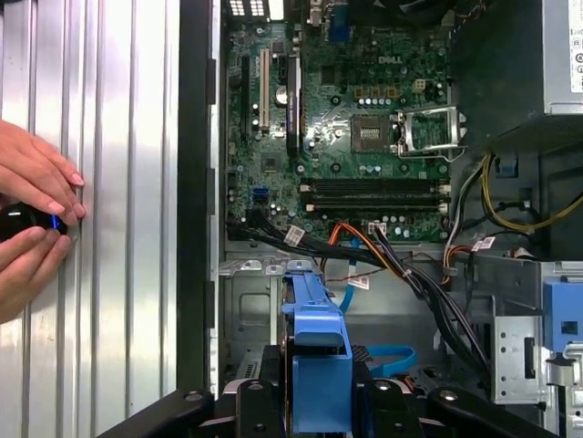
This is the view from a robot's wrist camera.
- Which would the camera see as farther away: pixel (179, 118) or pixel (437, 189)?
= pixel (437, 189)
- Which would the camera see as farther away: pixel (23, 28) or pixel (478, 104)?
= pixel (23, 28)
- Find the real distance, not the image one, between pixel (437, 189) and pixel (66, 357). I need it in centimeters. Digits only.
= 45.7
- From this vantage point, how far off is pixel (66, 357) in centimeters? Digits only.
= 41.1
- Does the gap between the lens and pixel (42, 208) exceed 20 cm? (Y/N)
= Y.
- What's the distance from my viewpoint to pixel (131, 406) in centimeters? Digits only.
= 41.2
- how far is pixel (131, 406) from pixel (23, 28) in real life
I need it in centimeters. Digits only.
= 46.1
